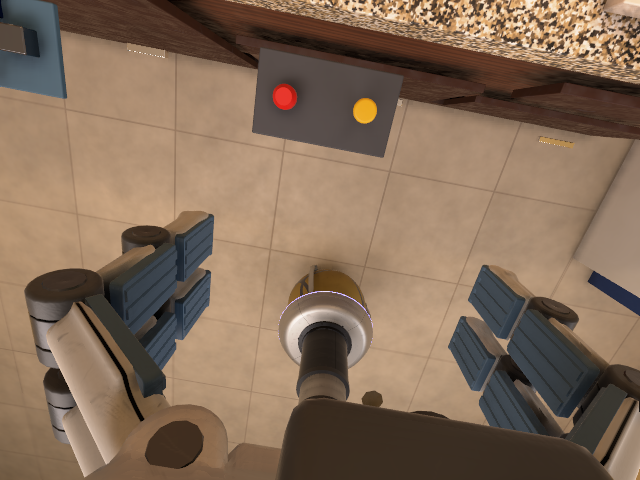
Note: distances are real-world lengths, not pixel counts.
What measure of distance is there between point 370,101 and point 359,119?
0.71 inches

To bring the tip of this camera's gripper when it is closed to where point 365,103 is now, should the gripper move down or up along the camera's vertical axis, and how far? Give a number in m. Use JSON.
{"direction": "up", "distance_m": 0.146}

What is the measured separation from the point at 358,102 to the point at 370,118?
18mm

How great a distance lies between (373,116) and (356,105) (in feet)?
0.061

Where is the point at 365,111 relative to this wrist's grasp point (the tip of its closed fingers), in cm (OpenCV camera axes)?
(3.3, -13.9, 14.2)

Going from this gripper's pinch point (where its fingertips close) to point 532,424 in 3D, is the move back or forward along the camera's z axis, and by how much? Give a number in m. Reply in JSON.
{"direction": "back", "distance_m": 0.049}

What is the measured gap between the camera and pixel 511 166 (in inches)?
50.58

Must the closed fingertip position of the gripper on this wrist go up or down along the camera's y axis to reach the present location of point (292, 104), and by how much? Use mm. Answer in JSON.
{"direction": "up", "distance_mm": 170}

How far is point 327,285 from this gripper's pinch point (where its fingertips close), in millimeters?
1114

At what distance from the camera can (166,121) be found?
1280 millimetres

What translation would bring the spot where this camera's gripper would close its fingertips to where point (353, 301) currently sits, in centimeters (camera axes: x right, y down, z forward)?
(11.3, 20.4, 100.2)

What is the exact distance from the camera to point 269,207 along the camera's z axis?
4.573 ft

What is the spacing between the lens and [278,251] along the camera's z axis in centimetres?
147.0

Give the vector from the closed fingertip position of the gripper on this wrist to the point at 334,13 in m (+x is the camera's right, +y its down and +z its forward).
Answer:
(0.008, -0.286, 0.220)

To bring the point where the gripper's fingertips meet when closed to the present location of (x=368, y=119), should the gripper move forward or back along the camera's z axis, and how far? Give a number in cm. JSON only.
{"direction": "forward", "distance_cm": 14.4}

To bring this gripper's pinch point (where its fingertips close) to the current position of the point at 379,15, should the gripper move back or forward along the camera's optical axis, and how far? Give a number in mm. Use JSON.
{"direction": "forward", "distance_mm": 201}

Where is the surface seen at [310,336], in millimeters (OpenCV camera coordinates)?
(-33, 337, 1100)

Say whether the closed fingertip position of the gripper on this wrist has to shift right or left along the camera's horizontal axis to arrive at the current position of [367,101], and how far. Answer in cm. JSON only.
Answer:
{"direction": "right", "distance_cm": 3.4}

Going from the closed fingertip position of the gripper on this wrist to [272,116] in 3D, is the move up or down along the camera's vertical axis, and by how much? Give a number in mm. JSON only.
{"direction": "up", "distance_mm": 164}

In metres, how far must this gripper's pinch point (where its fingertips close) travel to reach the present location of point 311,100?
0.275
